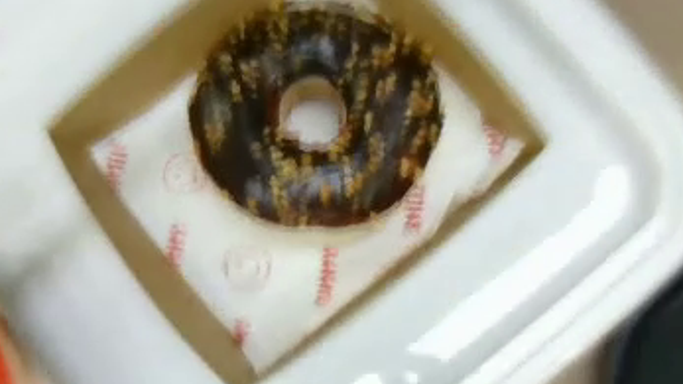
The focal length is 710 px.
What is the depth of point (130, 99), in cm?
27.7
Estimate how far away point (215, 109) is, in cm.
25.3
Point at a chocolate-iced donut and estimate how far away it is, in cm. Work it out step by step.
Location: (288, 52)
Endpoints: (189, 114), (441, 114)
Size in pixels = 441 − 189 = 252 px
Real size ≈ 9.1 cm
Depth = focal length × real size / size in pixels = 710 × 9.1 / 252 = 25.6 cm
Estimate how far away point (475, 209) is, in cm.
26.3
